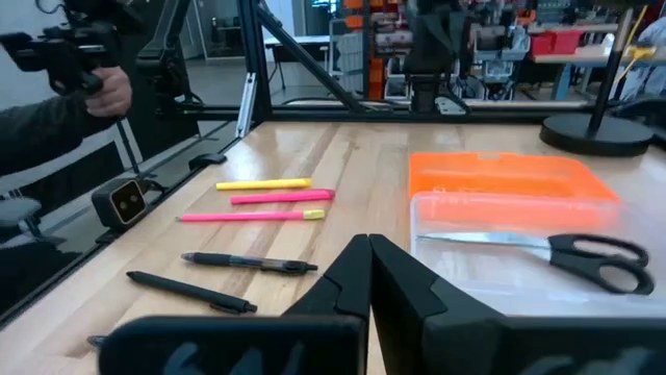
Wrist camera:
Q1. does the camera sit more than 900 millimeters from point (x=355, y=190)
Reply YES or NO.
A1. NO

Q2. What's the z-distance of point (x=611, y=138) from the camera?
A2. approx. 519 millimeters

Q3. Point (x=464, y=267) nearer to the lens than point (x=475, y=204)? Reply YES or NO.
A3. YES

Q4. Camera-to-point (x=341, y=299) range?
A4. approx. 63 millimeters

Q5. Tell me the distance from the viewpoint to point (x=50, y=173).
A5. approx. 1897 millimeters

